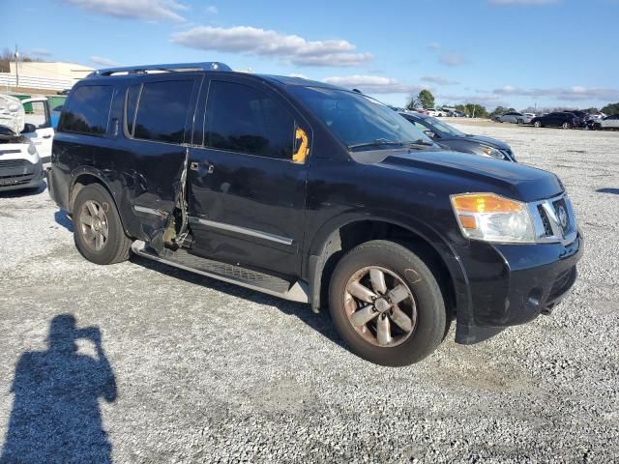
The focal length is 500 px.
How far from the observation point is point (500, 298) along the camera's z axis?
2.98m

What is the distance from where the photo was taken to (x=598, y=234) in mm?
7117

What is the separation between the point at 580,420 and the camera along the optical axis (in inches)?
113

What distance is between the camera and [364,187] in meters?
3.34

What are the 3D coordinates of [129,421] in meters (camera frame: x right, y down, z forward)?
(-0.98, 1.04, 2.75)

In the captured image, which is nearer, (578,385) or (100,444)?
(100,444)

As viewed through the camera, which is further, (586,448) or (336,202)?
(336,202)

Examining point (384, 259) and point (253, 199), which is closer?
point (384, 259)

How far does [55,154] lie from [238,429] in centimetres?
419

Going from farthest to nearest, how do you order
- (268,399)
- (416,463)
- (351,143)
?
(351,143) > (268,399) > (416,463)

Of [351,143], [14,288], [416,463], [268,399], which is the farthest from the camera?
[14,288]

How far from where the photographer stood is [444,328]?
3.21m

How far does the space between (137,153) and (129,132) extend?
1.01ft

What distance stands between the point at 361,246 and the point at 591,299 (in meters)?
2.66

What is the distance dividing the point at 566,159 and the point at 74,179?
17.2m

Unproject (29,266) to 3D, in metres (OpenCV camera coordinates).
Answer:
(-2.93, 0.36, 5.27)

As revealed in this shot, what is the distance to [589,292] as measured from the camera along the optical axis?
191 inches

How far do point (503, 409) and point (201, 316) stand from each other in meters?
2.37

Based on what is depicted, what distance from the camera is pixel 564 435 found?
275 centimetres

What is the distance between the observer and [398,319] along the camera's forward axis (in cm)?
329

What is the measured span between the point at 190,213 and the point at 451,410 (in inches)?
102

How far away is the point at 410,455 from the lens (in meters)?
2.56

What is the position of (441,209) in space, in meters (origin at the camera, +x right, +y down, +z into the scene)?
(0.80, -0.14, 3.06)
